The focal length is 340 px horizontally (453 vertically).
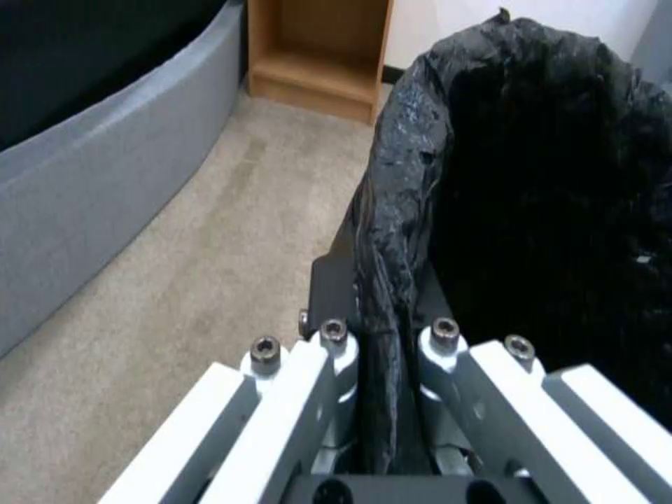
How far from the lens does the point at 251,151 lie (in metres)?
0.881

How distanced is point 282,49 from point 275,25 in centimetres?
7.0

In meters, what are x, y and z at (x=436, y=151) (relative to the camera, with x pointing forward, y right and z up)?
(0.122, 0.036, 0.027)

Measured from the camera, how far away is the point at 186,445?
6.6cm

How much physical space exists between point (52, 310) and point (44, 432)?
160 mm

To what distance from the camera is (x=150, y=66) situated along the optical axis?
2.156 feet

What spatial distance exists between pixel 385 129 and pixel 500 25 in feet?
0.242

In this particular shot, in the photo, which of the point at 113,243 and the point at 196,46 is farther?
the point at 196,46

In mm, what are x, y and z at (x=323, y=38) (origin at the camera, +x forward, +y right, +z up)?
(1250, -39, 585)

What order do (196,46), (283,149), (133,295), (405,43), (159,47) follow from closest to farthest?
1. (133,295)
2. (159,47)
3. (196,46)
4. (283,149)
5. (405,43)

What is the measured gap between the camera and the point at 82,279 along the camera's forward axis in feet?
1.834

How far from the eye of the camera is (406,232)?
0.107 meters

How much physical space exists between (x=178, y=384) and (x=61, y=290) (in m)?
0.229

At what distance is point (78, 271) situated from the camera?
55.0 cm

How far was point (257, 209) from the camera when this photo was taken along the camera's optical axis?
2.450ft

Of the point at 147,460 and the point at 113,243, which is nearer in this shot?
the point at 147,460

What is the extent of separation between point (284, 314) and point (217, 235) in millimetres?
205

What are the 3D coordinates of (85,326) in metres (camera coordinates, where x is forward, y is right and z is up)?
(0.524, -0.385, -0.088)

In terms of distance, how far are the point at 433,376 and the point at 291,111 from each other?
3.363 feet

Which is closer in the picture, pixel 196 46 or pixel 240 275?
pixel 240 275

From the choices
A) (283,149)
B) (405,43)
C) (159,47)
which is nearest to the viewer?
(159,47)

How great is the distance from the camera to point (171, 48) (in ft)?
2.347

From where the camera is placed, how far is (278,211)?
753 mm
